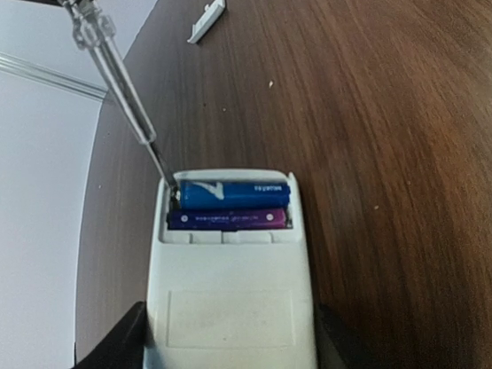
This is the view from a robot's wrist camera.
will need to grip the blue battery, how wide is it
10 mm
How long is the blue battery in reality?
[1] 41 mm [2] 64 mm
1
